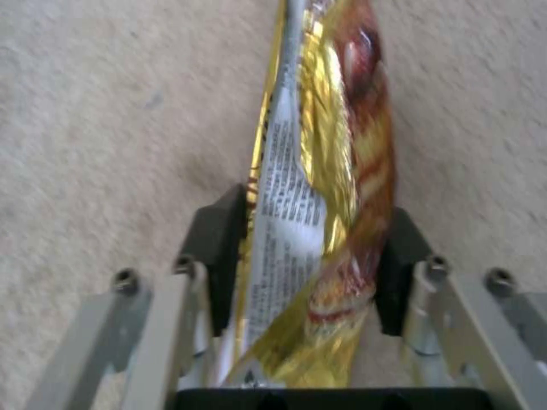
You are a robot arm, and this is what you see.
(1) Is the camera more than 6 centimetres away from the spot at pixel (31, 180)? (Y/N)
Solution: Y
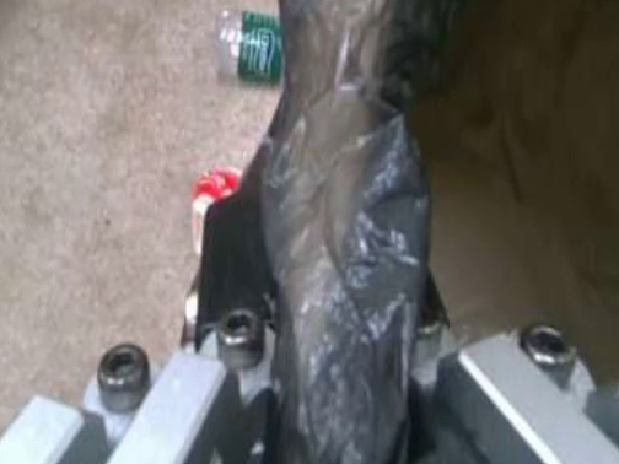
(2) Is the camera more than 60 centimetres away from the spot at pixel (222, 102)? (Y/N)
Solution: Y
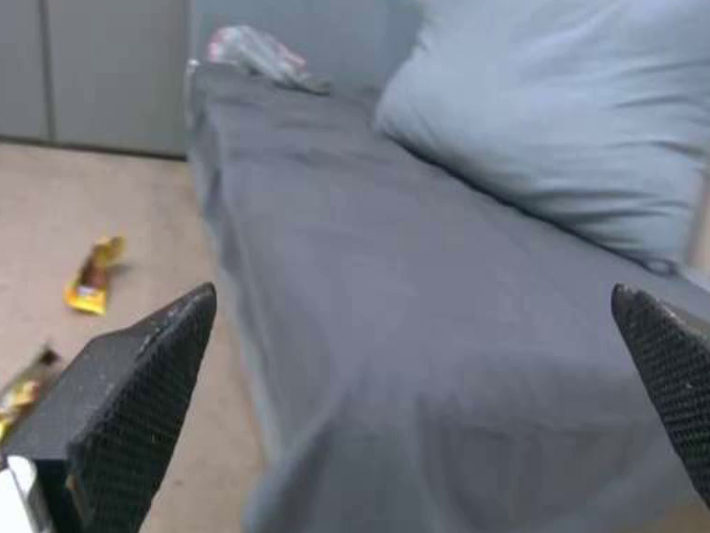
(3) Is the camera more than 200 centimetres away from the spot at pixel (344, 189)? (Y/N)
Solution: N
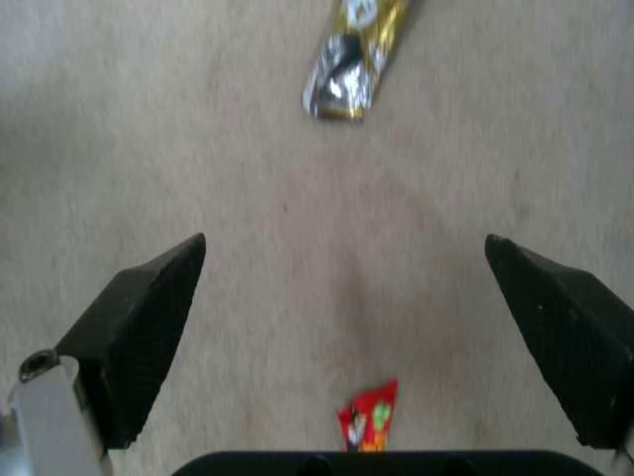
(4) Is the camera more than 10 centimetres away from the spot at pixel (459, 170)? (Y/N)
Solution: Y
